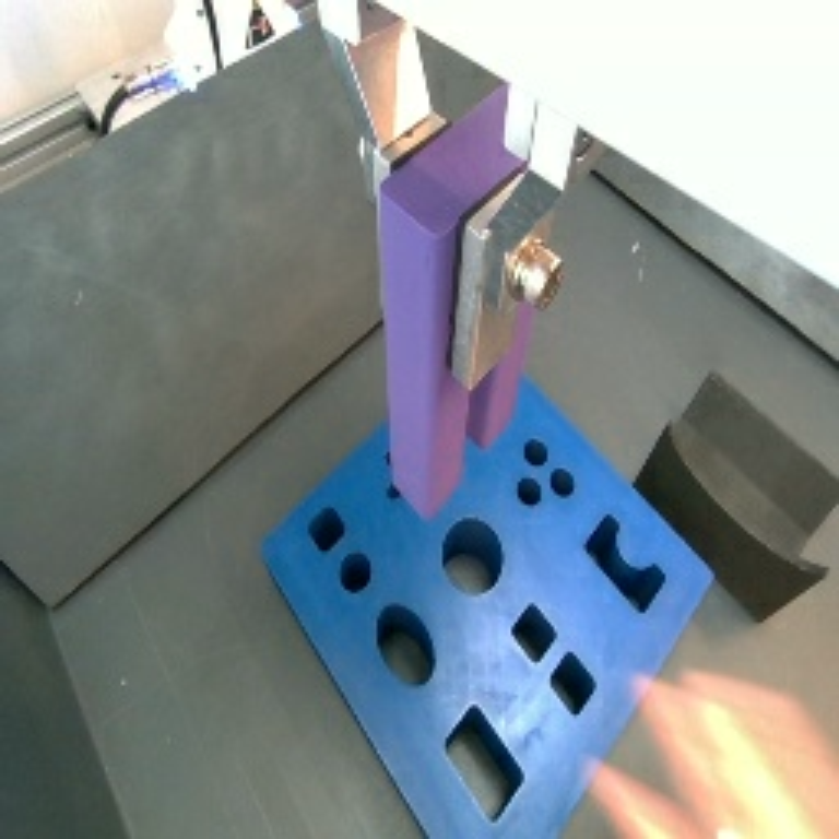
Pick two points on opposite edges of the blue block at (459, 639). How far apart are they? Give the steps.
Physical size ≈ 22.6 cm
Edge pixels: (366, 728), (624, 482)
Size in pixels = √((624 − 366)² + (728 − 482)²) = 356 px
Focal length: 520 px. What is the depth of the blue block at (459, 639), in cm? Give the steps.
Depth = focal length × physical size / size in pixels = 520 × 22.6 / 356 = 33.0 cm
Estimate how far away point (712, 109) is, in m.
0.065
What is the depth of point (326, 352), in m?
0.480
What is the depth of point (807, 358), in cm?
49.0
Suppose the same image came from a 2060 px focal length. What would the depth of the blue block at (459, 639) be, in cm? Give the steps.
Depth = focal length × physical size / size in pixels = 2060 × 22.6 / 356 = 130.8 cm
